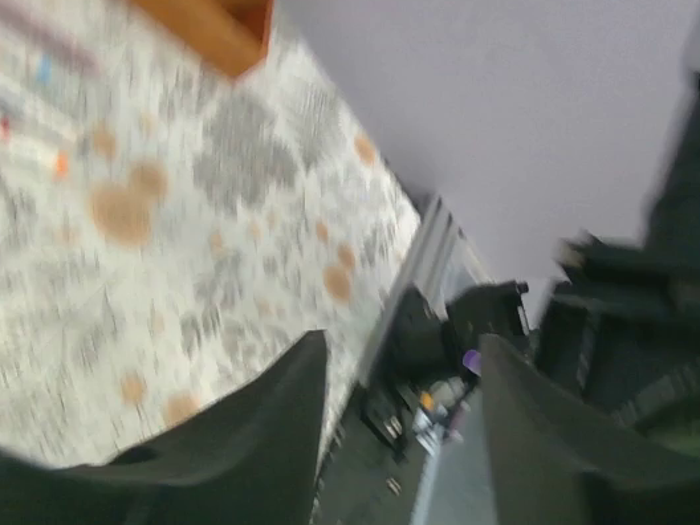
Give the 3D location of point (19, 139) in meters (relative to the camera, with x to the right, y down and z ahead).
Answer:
(-0.194, -0.073, 0.361)

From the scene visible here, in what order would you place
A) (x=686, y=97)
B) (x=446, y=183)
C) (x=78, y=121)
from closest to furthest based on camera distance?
(x=78, y=121)
(x=686, y=97)
(x=446, y=183)

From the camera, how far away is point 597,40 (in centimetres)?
64.9

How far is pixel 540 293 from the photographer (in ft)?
2.855

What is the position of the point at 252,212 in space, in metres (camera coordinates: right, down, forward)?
(-0.083, -0.043, 0.507)

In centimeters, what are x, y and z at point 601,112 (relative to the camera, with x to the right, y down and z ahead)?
(31.8, -19.1, 69.2)

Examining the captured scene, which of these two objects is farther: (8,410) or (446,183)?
(446,183)

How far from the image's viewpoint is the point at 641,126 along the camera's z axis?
2.257ft

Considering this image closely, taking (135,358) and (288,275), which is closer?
(135,358)

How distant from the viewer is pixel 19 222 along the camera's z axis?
1.140 ft

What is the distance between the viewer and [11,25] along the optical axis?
15.33 inches

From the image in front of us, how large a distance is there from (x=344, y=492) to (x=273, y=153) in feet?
1.034

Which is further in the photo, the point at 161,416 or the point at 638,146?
the point at 638,146

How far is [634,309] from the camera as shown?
205mm

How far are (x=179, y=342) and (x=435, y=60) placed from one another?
49.7cm

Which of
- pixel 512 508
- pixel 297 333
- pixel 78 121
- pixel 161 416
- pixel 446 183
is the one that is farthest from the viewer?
pixel 446 183

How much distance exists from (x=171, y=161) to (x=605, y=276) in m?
0.344

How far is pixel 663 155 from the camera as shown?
27.53 inches

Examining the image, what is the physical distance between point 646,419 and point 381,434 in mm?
347

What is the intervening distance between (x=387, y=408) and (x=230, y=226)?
22.2 centimetres

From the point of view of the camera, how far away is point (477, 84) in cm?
71.9

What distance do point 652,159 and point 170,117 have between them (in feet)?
1.923

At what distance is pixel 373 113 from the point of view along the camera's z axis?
775mm
